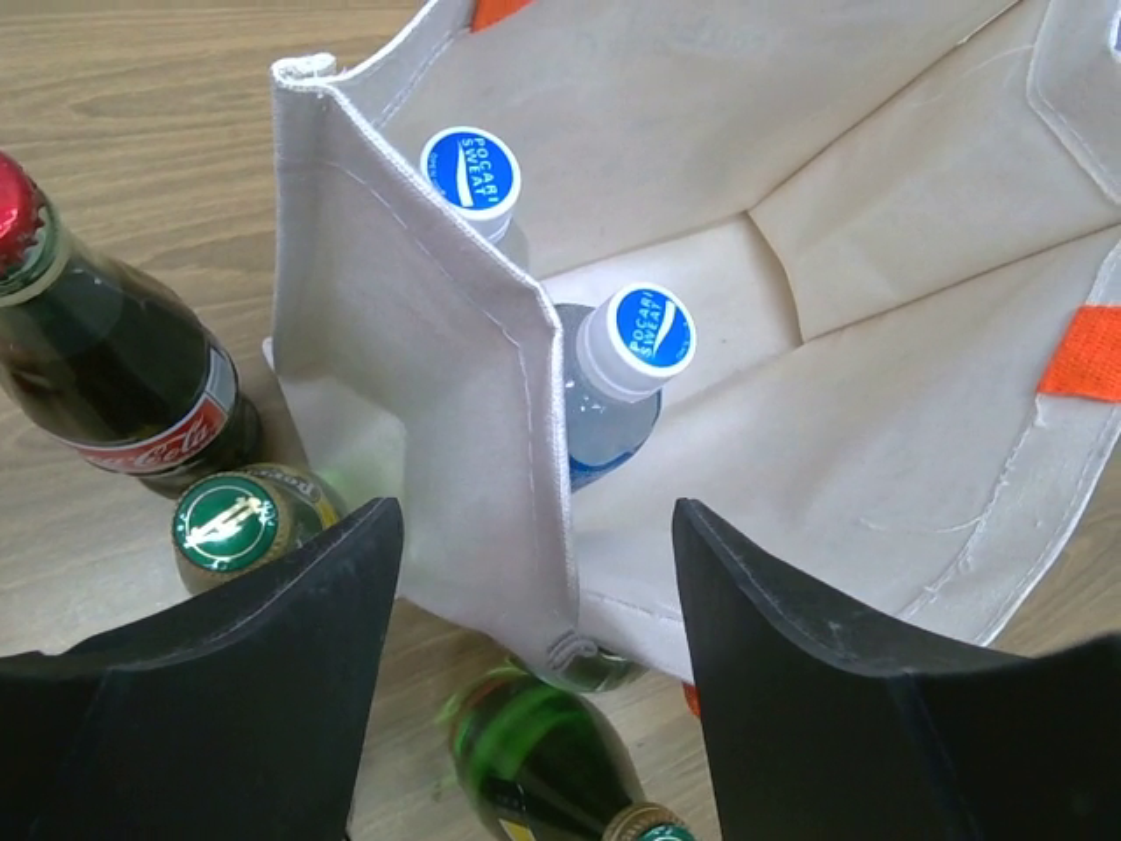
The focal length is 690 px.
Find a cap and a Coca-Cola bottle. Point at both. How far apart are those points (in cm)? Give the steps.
Cap: pixel (468, 165), depth ≈ 19.4 cm
Coca-Cola bottle: pixel (118, 372), depth ≈ 18.1 cm
Offset across the image ≈ 10.9 cm
Depth offset = 19.4 - 18.1 = 1.3 cm
Straight-line distance = sqrt(offset across the image^2 + depth offset^2) = sqrt(10.9^2 + 1.3^2) = 11.0 cm
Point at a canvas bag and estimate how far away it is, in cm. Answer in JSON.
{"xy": [869, 188], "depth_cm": 35.7}
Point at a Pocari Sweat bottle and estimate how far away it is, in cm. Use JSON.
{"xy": [627, 346], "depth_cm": 15.2}
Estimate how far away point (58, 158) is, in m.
0.353
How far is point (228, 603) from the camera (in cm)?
8.8
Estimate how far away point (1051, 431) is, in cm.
21.1
